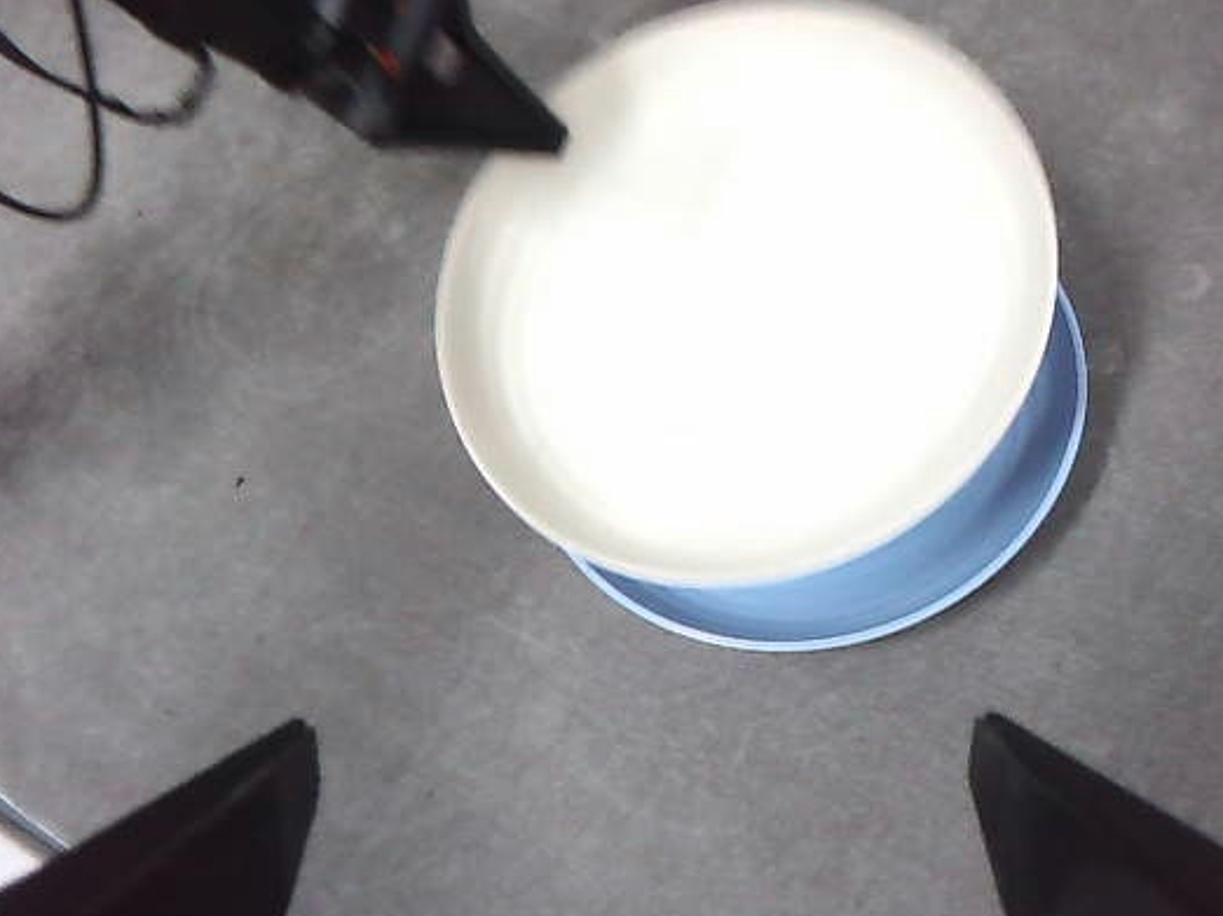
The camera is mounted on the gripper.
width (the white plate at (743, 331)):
20.0 centimeters
